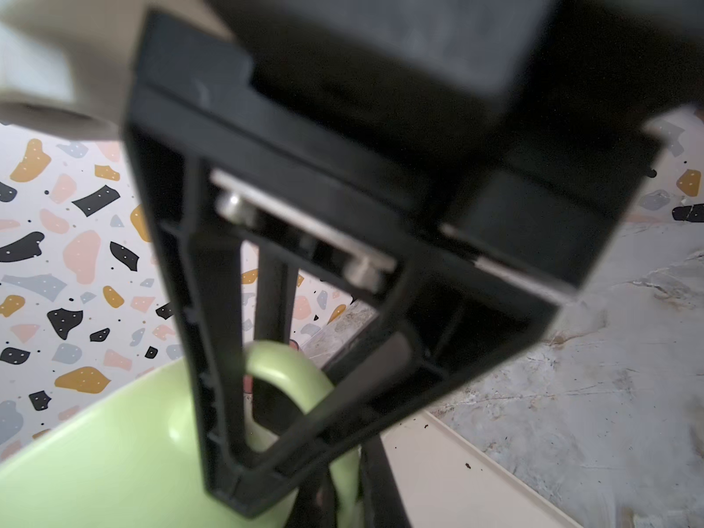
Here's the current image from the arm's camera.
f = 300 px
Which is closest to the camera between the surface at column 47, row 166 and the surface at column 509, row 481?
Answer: surface at column 509, row 481
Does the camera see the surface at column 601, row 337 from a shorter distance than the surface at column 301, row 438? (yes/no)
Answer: no
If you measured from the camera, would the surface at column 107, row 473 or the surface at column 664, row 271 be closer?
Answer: surface at column 107, row 473
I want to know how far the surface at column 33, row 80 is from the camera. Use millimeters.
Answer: 68
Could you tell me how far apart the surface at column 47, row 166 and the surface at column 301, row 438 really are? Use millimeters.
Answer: 565
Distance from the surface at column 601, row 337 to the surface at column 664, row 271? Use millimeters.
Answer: 134
